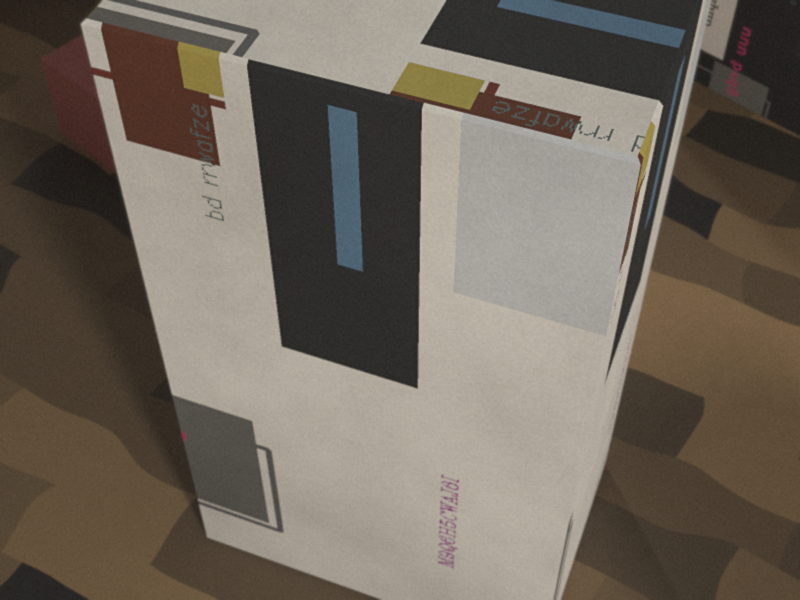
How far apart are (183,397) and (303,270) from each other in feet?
0.22

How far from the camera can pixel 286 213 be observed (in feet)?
0.72

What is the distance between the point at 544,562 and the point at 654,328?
127 mm

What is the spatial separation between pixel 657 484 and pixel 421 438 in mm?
114

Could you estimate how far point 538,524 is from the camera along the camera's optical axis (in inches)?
10.41

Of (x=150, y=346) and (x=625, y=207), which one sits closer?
(x=625, y=207)

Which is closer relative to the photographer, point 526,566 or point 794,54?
point 526,566

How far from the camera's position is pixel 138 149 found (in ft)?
0.73

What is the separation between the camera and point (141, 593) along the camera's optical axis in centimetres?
32.3

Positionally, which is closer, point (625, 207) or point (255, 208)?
point (625, 207)

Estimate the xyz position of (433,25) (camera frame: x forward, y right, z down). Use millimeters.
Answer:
(201, 6, -46)

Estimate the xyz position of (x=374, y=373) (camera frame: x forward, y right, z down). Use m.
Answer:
(0.246, -0.005, 0.015)

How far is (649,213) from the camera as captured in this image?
22.9 cm

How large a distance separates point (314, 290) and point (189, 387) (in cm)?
5.9

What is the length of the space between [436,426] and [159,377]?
0.471ft

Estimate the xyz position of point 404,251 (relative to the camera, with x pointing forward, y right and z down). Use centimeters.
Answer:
(21.5, 0.1, -0.9)

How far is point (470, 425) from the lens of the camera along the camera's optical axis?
0.809ft

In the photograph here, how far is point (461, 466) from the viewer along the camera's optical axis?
25.9cm

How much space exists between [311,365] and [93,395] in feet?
0.45

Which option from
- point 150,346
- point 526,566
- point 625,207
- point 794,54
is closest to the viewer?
point 625,207

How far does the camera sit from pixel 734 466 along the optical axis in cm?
34.8

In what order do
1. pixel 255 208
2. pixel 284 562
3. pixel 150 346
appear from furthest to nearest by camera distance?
pixel 150 346 > pixel 284 562 > pixel 255 208

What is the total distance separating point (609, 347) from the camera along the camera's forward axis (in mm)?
227
